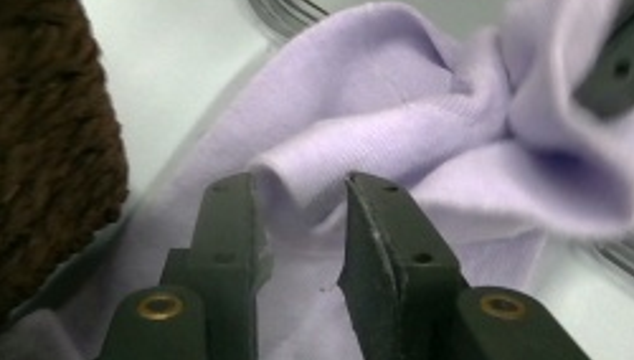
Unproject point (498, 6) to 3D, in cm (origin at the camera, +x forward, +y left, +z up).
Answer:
(18.2, -5.6, 5.5)

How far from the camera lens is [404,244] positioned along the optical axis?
78 millimetres

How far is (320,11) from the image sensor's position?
0.166m

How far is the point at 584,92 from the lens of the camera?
0.370 feet

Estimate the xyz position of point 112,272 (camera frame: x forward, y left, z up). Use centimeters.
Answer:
(11.8, 4.6, -2.1)

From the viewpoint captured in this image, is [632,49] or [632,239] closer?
[632,49]

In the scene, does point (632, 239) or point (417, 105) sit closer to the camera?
point (417, 105)

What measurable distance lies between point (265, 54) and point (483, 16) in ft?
0.234

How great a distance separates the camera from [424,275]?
2.87 inches

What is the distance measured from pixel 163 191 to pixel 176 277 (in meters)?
0.055

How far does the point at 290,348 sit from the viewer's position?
0.120 meters

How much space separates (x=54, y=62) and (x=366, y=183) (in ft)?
0.174

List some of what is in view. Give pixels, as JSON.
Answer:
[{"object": "cloth", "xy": [422, 97]}]

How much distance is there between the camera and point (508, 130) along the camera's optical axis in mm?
128

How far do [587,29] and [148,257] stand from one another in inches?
4.02

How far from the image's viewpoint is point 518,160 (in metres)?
0.117

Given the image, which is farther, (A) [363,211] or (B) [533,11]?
(B) [533,11]

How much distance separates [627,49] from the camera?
12.0 centimetres
